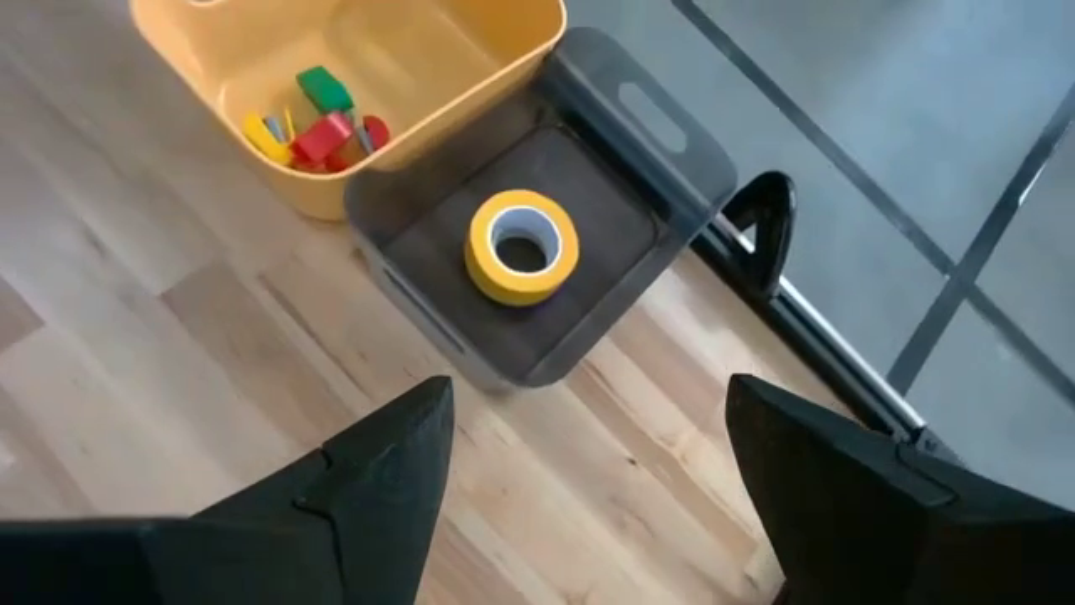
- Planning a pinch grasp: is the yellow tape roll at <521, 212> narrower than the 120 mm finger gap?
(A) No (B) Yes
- (B)
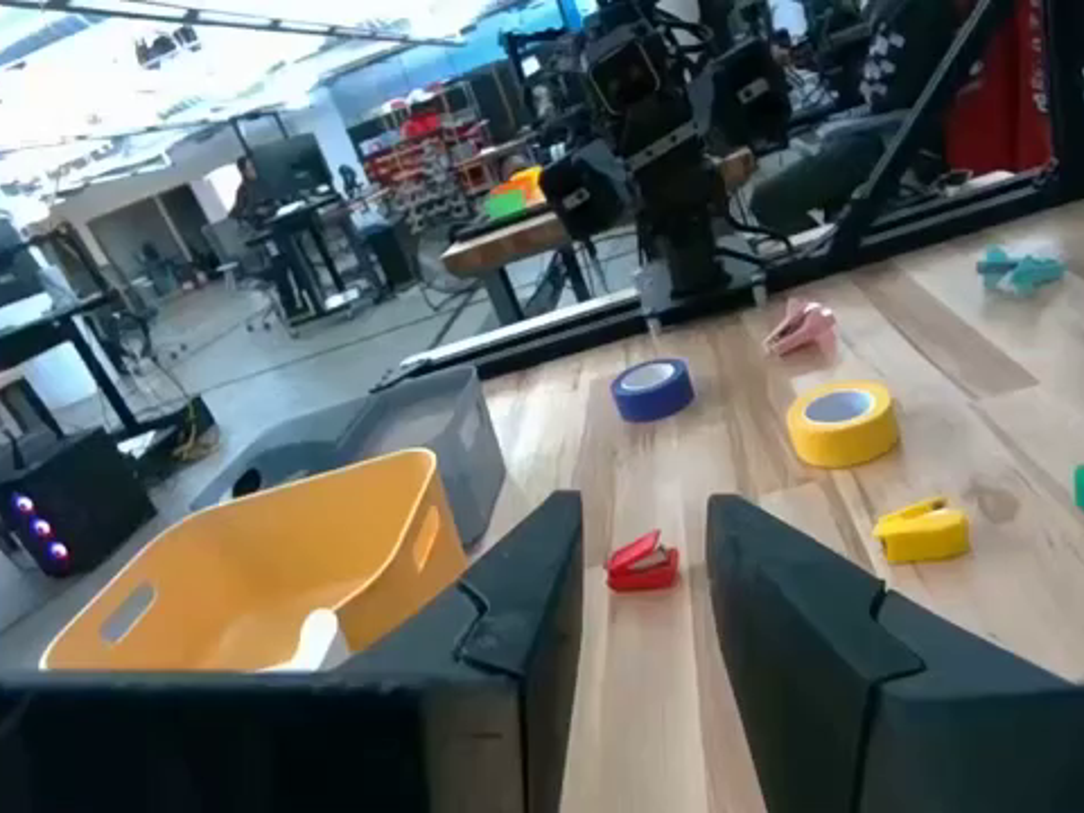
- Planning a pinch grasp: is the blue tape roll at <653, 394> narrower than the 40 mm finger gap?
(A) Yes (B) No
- (B)
